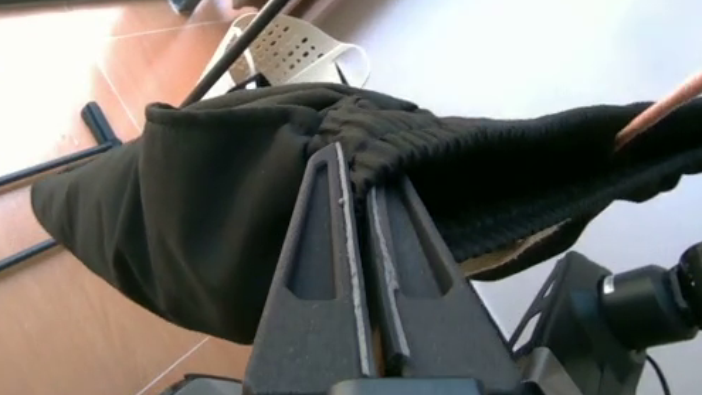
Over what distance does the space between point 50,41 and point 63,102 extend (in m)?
0.178

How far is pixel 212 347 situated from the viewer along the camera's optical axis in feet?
3.629

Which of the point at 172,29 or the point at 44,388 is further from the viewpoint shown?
the point at 172,29

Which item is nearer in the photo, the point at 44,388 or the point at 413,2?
the point at 44,388

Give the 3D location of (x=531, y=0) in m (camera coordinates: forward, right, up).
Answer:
(1.290, 0.499, 0.551)

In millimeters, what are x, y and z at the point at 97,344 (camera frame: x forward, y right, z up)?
(936, -538, -313)

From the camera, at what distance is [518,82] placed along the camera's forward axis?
1.384 metres

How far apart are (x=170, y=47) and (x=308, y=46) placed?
42.5 centimetres

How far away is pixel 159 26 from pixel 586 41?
122.4 centimetres

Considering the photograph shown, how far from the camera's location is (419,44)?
4.949 feet

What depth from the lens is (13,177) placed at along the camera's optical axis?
0.926m

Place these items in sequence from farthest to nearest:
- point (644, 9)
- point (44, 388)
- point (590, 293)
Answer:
point (644, 9), point (44, 388), point (590, 293)

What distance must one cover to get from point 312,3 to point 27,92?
2.996 ft

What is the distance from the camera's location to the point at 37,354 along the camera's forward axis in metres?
0.860

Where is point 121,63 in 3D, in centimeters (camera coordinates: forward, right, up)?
(121.3, -64.1, 37.5)

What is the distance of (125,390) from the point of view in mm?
940

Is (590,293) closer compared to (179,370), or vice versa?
(590,293)

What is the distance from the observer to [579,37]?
4.115 feet

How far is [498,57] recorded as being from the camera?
4.551ft

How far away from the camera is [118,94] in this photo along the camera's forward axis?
117.2 centimetres

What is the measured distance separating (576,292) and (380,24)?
1240mm

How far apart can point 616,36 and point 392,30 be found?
25.98 inches

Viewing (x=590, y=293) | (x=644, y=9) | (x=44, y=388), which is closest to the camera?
(x=590, y=293)
